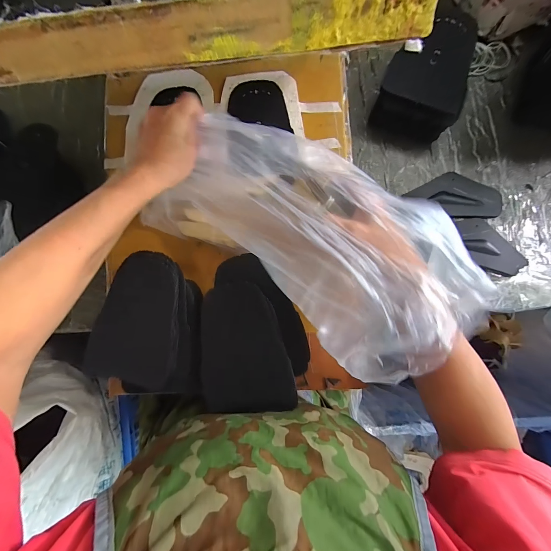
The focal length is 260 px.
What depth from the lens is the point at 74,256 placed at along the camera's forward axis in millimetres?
226

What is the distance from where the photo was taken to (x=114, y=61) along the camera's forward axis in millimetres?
169

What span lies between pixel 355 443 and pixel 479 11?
2.062 ft

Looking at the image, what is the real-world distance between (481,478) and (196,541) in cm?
22.8

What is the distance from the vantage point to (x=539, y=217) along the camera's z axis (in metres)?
0.381

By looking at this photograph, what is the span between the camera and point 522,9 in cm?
36.2

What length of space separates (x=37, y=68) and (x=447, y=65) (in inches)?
18.61

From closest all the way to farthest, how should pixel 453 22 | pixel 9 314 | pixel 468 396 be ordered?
1. pixel 9 314
2. pixel 468 396
3. pixel 453 22

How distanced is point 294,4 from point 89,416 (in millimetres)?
569

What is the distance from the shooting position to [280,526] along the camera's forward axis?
0.154 m

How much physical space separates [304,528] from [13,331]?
24.8 centimetres

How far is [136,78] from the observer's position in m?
0.408

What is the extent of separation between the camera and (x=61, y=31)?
0.160 metres

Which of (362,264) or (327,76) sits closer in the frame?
(362,264)

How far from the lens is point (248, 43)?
0.164 meters

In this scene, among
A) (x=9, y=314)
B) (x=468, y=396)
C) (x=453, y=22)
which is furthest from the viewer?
(x=453, y=22)

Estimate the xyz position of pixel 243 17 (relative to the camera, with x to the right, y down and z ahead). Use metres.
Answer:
(-0.019, -0.155, 0.155)

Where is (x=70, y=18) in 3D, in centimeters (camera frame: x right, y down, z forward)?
(-12.4, -15.5, 15.6)

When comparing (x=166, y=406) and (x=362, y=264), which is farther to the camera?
(x=166, y=406)

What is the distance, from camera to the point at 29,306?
0.669 feet

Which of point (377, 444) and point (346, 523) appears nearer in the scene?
point (346, 523)

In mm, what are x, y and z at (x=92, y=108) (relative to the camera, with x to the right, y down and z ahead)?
(-326, -298, 461)

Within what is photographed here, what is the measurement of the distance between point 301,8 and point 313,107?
23.8 cm
